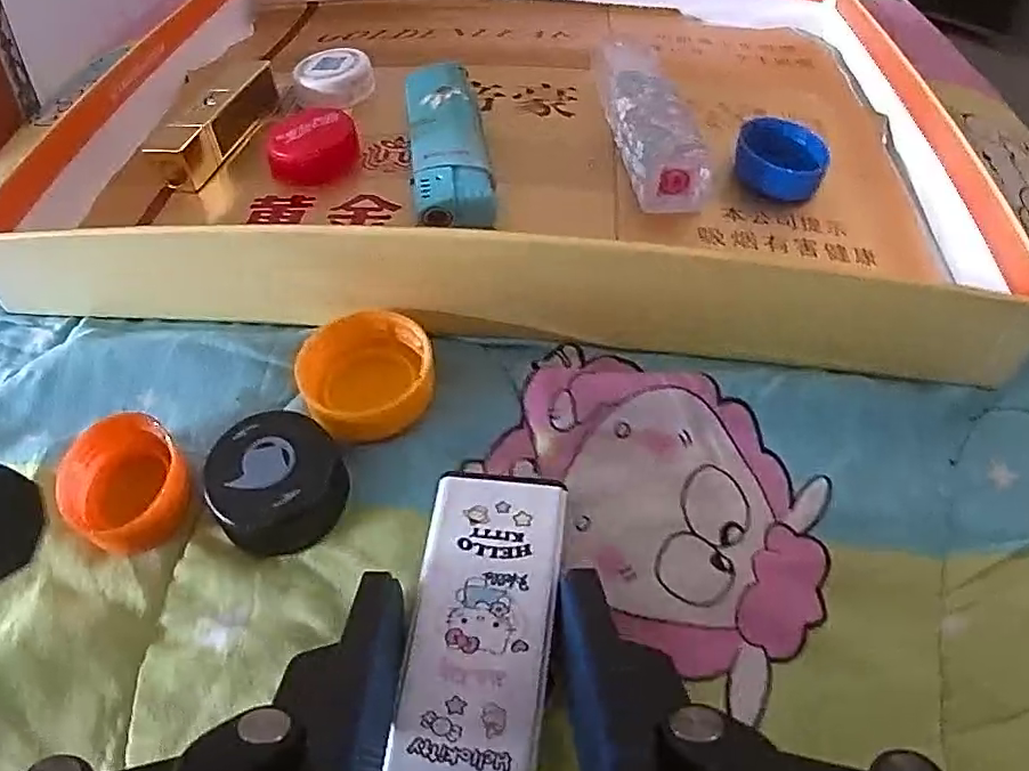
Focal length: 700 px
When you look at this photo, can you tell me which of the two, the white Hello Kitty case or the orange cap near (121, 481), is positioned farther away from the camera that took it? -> Farther: the orange cap
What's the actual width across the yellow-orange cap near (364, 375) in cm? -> 3.1 centimetres wide.
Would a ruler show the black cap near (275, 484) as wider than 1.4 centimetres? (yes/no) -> yes
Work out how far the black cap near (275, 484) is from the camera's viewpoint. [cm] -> Maybe 13.3 centimetres.
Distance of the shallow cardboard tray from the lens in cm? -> Looks like 15.5 centimetres.
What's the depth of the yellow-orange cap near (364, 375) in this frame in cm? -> I'd say 15.6 centimetres.
